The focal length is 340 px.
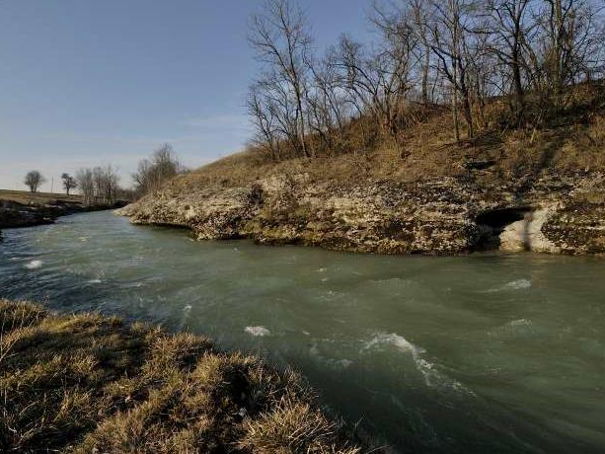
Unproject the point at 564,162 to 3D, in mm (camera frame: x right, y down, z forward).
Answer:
(11178, -2793, 15779)

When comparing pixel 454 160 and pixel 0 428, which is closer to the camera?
pixel 0 428

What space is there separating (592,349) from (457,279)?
4.35m

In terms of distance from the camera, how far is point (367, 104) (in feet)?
83.1

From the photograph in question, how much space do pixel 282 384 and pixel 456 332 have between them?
450 centimetres

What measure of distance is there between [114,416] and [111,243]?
1924 cm

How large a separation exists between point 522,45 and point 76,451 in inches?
986

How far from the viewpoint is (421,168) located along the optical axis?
1873 centimetres

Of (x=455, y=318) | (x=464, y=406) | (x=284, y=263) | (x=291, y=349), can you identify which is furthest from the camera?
(x=284, y=263)

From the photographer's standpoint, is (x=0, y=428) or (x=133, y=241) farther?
(x=133, y=241)

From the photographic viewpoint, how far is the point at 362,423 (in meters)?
4.54

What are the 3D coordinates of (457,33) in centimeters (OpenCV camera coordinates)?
(833, -1057, 1938)

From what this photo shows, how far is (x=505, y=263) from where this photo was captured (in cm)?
1229

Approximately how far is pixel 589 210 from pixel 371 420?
13.1 meters

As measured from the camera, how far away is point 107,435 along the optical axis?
3024mm

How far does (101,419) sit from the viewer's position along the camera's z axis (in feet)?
10.8

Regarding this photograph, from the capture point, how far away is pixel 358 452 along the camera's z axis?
10.3 feet

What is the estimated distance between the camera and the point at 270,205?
21.0 m

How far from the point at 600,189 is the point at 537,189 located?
187 cm

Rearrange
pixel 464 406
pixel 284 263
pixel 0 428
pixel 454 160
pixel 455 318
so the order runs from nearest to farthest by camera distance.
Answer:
1. pixel 0 428
2. pixel 464 406
3. pixel 455 318
4. pixel 284 263
5. pixel 454 160

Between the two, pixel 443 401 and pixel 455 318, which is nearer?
pixel 443 401

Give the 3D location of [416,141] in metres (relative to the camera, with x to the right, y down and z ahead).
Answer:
(7.39, -5.61, 23.11)

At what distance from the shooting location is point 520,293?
9212 mm
